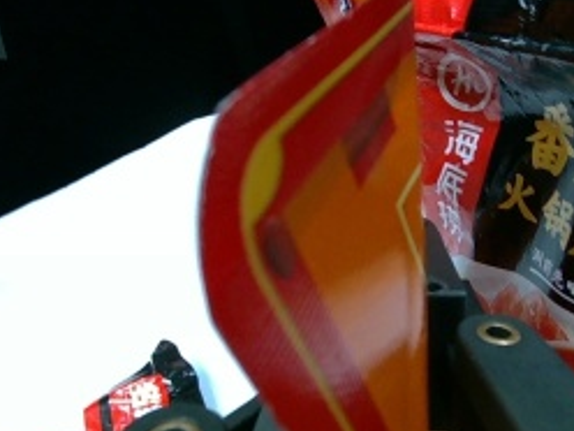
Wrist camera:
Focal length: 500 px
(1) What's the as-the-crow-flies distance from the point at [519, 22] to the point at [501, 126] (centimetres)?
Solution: ~5.2 centimetres.
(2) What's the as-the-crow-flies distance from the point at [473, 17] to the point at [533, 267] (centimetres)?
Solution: ~9.5 centimetres.
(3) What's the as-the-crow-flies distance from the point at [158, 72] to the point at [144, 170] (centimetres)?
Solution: ~90.2 centimetres.
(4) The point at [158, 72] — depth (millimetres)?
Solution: ~1417 millimetres.
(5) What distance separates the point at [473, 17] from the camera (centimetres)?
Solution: ~16.6 centimetres.
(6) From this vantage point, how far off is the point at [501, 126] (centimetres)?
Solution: ~19.1 centimetres.
